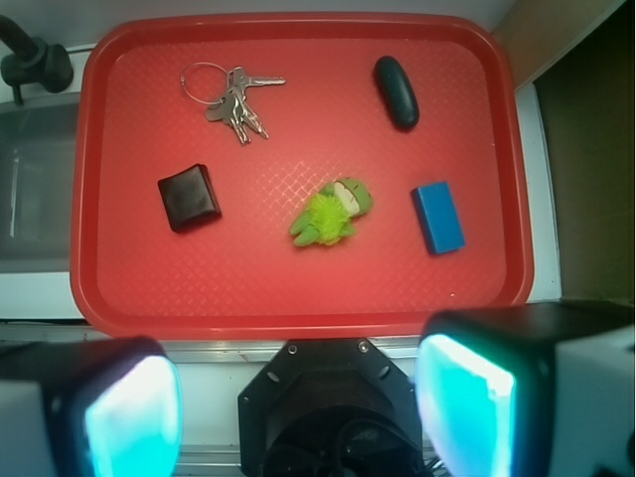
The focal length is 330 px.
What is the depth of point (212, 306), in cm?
28.3
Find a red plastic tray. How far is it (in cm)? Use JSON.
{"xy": [298, 288], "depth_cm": 28.6}
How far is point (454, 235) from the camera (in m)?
0.278
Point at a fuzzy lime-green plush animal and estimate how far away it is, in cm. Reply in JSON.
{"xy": [332, 213], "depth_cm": 26.1}
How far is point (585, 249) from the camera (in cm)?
27.1
